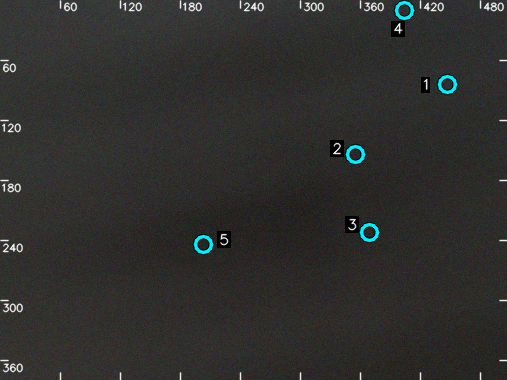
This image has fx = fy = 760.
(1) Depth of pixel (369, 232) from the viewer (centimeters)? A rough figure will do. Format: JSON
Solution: {"result_cm": 41}
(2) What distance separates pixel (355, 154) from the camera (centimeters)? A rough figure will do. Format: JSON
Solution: {"result_cm": 39}
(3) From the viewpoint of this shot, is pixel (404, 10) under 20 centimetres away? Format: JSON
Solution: {"result": false}
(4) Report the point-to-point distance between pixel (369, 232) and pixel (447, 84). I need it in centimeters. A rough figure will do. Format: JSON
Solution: {"result_cm": 9}
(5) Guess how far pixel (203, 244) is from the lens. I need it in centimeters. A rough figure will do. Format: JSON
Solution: {"result_cm": 41}
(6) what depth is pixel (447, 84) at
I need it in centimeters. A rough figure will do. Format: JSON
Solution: {"result_cm": 38}
